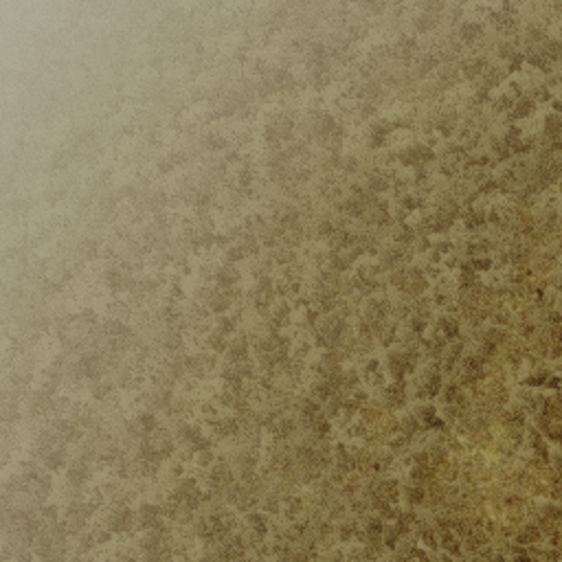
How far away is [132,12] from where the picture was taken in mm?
13755

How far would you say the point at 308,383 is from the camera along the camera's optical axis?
312 inches

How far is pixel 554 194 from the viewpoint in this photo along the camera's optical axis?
7238 millimetres

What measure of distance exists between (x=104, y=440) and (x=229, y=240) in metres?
3.08

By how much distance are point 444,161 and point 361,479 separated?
12.1 ft

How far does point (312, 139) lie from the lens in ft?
31.1

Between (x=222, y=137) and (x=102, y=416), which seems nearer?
(x=102, y=416)

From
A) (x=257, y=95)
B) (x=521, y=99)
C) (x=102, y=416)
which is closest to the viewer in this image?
(x=521, y=99)

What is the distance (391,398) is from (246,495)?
6.62 feet

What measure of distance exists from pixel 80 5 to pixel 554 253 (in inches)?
537

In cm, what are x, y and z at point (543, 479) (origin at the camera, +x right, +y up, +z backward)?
(244, -176, -682)

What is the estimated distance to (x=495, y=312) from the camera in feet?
24.4

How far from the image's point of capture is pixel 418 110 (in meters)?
8.75

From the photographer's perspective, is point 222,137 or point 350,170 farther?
point 222,137

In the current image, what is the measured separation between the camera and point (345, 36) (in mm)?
10501

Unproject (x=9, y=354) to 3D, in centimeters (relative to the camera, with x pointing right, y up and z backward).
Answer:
(-422, -102, -1171)

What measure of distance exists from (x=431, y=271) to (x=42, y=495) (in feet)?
18.3

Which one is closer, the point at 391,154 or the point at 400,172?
the point at 400,172

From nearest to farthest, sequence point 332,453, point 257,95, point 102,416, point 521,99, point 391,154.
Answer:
point 332,453 → point 521,99 → point 391,154 → point 102,416 → point 257,95

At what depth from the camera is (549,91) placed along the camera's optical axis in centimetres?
790

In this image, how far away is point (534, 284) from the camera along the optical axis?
7529 millimetres

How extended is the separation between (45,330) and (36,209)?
222cm

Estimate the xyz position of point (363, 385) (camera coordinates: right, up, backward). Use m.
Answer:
(0.90, -1.03, -7.77)
